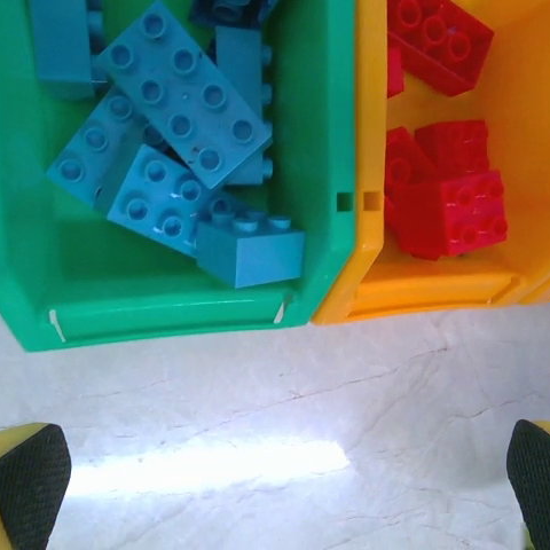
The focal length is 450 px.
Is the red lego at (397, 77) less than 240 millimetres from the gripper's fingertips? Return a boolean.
True
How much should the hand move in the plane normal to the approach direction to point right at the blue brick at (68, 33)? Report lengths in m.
To line the gripper up with the blue brick at (68, 33) in its own frame, it should move 0.081 metres left and 0.081 metres up.
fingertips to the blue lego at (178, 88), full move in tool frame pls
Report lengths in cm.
Using the gripper's own axes, the move from the fingertips to the blue lego at (178, 88) is 3.9 centimetres left, 6.2 centimetres up and 11.0 centimetres forward.
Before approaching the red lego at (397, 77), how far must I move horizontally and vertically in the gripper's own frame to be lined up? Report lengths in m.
The alignment correction needed for the red lego at (397, 77) in the tool frame is 0.051 metres right and 0.064 metres up.
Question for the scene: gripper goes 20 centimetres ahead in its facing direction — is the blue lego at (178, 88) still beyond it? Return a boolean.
False
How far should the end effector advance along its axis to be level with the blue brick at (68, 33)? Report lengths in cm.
Close to 12.0 centimetres.
